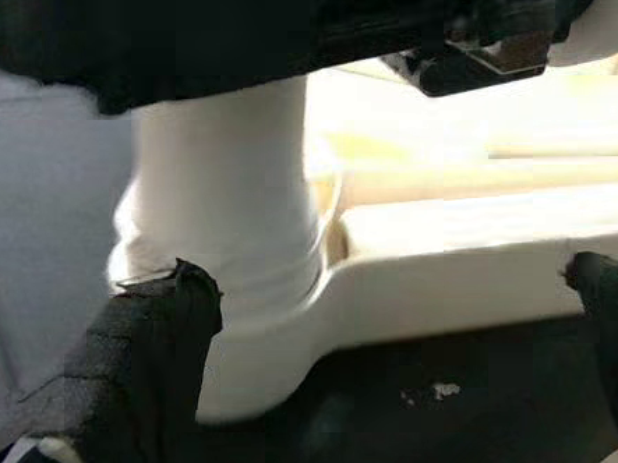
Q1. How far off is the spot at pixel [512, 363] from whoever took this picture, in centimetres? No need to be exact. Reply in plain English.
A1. It's roughly 19 cm from the lens.

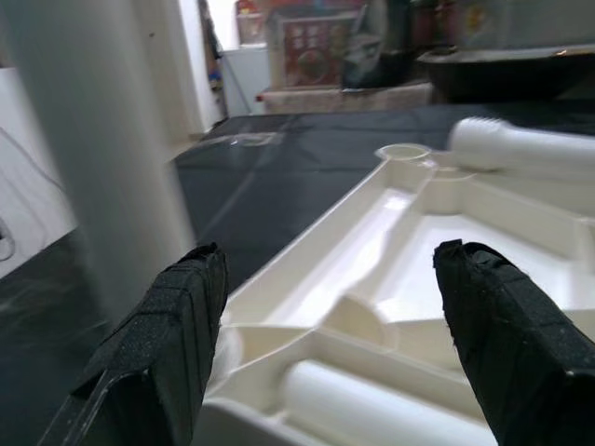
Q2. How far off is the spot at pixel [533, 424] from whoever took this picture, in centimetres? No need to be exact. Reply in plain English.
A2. It's roughly 6 cm from the lens.

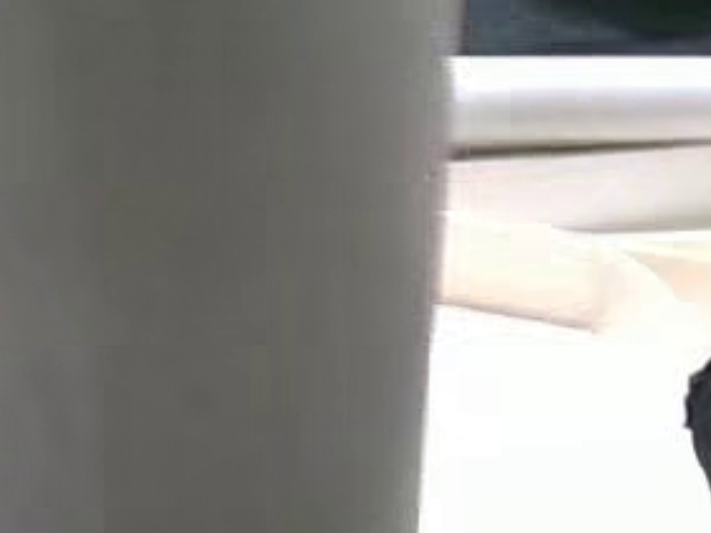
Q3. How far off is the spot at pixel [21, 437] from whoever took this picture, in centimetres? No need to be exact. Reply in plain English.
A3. It's roughly 6 cm from the lens.

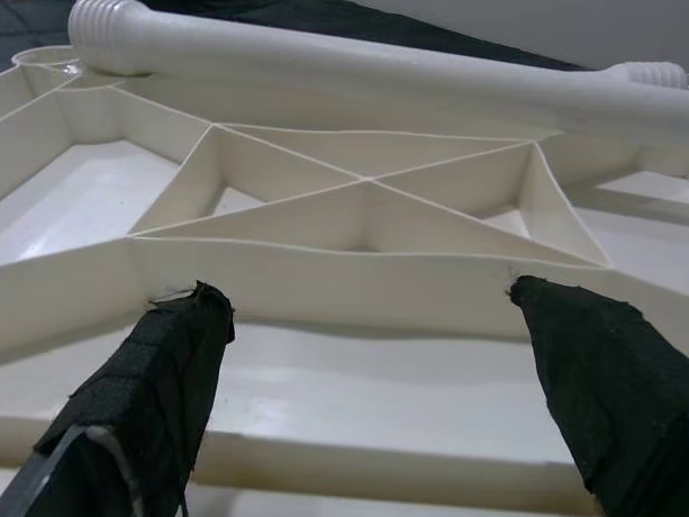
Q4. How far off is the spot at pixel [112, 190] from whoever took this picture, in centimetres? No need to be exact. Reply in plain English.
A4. It's roughly 24 cm from the lens.

